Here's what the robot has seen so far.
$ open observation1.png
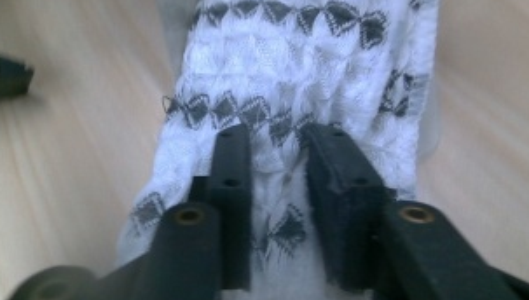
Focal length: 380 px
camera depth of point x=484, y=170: 12.1 centimeters.
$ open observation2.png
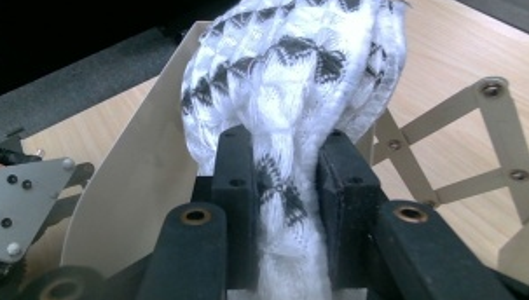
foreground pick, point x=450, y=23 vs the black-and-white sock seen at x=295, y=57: The black-and-white sock seen at x=295, y=57.
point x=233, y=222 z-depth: 7.6 centimeters.
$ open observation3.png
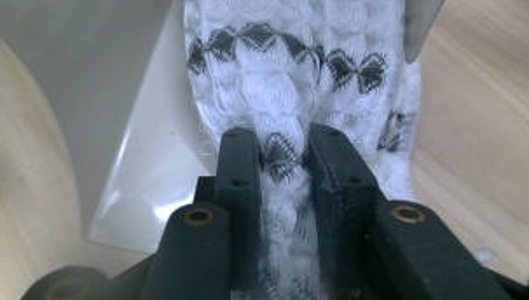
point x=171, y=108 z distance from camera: 13.5 centimeters.
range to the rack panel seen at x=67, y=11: 9.1 centimeters.
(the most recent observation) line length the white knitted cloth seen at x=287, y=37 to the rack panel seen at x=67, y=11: 5.8 centimeters.
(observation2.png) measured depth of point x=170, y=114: 16.9 centimeters.
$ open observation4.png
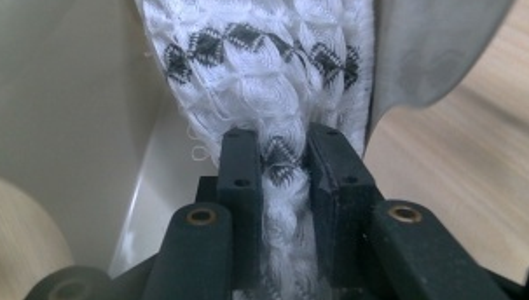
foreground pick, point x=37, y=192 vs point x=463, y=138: Point x=37, y=192.
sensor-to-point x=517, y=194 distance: 15.8 centimeters.
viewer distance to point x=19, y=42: 9.1 centimeters.
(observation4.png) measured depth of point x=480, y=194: 15.8 centimeters.
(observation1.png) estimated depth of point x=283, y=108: 9.7 centimeters.
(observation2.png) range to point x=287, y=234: 8.3 centimeters.
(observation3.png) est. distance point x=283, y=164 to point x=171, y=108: 6.1 centimeters.
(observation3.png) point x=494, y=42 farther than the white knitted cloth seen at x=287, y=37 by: 4.2 centimeters.
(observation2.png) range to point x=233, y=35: 12.0 centimeters.
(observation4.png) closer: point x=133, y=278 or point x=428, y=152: Point x=133, y=278.
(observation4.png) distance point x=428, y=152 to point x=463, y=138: 1.8 centimeters.
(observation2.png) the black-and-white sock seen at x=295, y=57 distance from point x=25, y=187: 17.1 centimeters.
